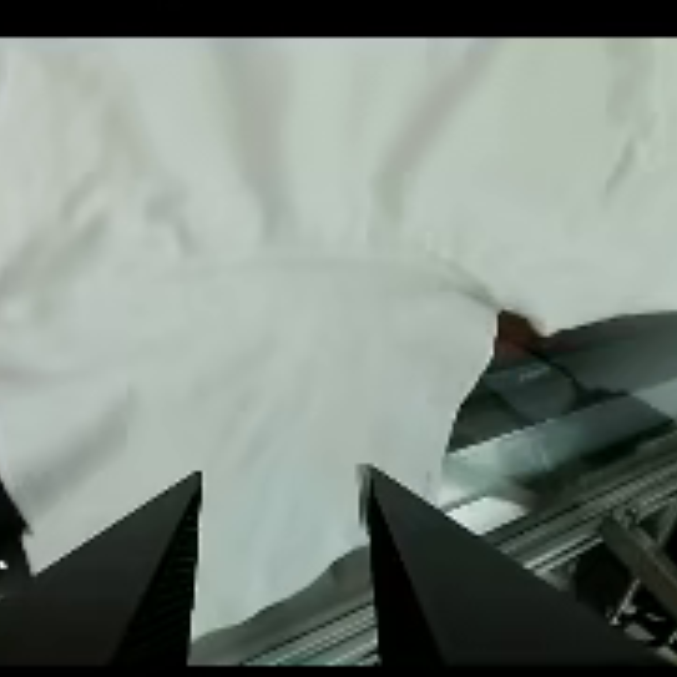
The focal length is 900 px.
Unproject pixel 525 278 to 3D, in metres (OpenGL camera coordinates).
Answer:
(0.080, 0.025, -0.390)

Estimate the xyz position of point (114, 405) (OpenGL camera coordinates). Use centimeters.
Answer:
(-6.4, -1.9, -25.5)

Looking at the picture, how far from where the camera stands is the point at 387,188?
0.304m

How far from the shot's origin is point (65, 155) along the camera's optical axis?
21.2cm

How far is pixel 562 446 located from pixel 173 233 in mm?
343

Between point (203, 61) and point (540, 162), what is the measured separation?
0.177 meters

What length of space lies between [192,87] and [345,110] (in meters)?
0.062

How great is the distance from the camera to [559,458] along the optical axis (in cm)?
53.4

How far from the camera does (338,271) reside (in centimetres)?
30.1

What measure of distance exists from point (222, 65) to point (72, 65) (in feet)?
0.140

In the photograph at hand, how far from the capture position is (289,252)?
0.282m

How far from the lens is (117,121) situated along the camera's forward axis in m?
0.217

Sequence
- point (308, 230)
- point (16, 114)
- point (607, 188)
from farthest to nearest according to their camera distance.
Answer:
point (607, 188), point (308, 230), point (16, 114)

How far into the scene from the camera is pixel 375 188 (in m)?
0.299

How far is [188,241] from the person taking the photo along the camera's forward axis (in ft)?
0.826

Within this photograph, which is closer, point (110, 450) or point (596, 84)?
point (110, 450)

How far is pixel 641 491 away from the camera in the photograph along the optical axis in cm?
63.8

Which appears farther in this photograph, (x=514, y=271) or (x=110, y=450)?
(x=514, y=271)

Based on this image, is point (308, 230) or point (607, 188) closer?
point (308, 230)

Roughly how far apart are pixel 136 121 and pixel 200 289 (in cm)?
5.7

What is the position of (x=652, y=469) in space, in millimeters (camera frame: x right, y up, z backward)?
(226, -95, -660)

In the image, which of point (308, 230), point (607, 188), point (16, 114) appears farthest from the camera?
point (607, 188)

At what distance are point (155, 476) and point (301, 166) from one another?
0.106m
